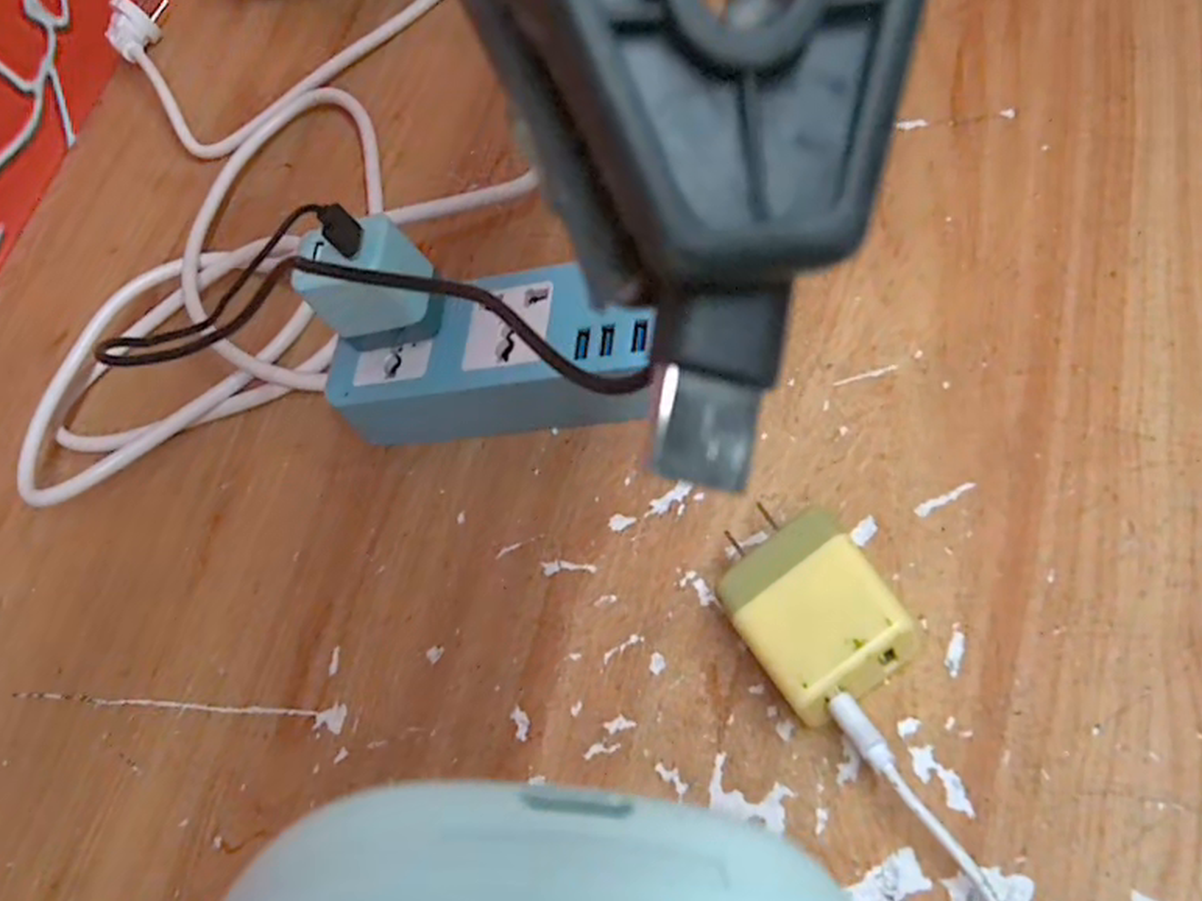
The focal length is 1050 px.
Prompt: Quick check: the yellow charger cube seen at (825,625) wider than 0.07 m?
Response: no

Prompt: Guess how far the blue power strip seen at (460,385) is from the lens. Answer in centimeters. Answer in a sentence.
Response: The blue power strip seen at (460,385) has a depth from the camera of 38.9 cm.

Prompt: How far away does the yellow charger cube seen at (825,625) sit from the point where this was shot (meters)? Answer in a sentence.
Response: The camera sees the yellow charger cube seen at (825,625) at a depth of 0.292 m.

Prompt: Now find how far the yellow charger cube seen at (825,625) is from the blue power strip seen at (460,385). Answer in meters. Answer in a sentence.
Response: Going straight from the blue power strip seen at (460,385) to the yellow charger cube seen at (825,625) covers 0.161 m.

